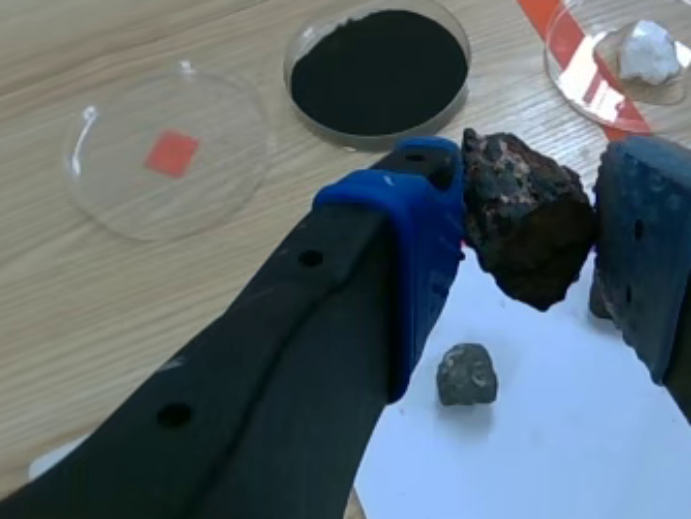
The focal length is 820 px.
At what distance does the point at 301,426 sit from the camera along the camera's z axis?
0.094m

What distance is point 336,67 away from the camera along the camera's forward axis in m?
0.387

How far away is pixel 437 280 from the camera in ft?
0.440

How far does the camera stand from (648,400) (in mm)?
300

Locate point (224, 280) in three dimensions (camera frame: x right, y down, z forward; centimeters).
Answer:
(-4.9, 0.8, 34.9)

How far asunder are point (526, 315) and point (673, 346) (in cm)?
20.0

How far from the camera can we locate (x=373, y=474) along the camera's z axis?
30.5 cm

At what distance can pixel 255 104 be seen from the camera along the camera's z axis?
0.387 metres

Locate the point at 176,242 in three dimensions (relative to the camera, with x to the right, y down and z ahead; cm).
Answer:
(-7.0, -0.8, 36.0)

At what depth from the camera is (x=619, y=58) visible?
1.209ft

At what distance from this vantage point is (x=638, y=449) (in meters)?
0.294

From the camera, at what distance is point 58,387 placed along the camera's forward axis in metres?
0.339

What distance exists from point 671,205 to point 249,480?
7.2 centimetres

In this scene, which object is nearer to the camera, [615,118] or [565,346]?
[565,346]

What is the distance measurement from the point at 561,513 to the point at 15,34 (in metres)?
0.346

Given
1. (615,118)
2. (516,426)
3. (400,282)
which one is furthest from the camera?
(615,118)

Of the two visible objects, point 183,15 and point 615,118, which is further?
point 183,15

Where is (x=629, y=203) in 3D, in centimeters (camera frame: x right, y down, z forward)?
(4.7, -0.9, 13.0)

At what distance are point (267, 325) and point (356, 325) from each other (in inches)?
0.77

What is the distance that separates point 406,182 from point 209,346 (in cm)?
4.4

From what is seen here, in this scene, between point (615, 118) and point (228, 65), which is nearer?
point (615, 118)

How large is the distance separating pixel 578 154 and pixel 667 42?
0.230 feet

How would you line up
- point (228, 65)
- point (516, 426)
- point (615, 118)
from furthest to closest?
point (228, 65)
point (615, 118)
point (516, 426)
